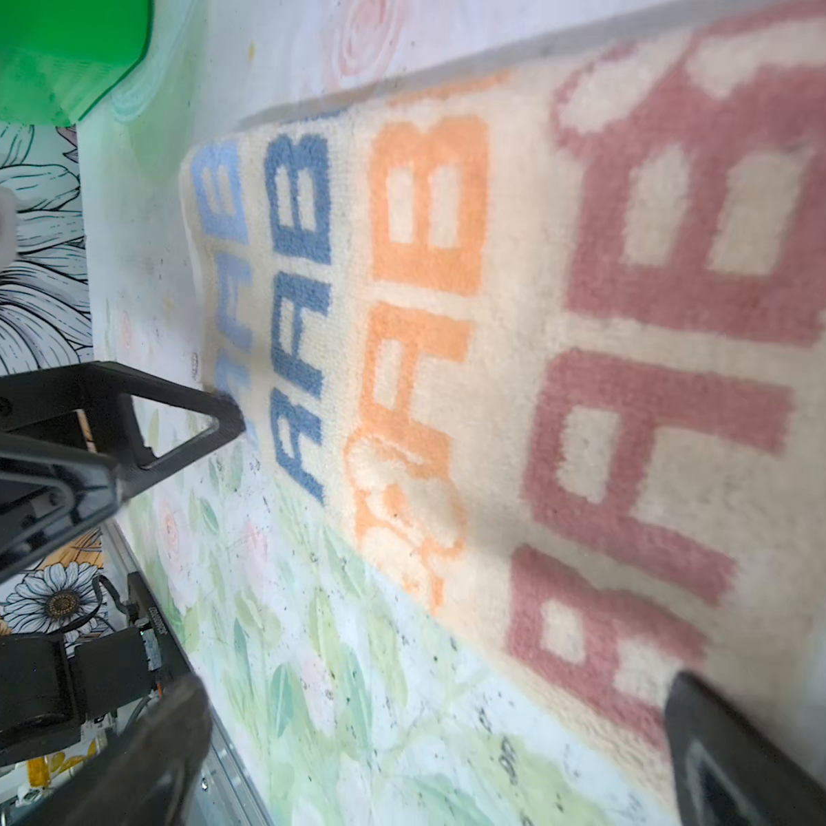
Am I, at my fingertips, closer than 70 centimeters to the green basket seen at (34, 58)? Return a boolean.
True
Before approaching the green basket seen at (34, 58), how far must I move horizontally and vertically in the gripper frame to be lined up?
Left 23.7 centimeters, up 15.2 centimeters
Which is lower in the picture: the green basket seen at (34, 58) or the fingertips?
The fingertips
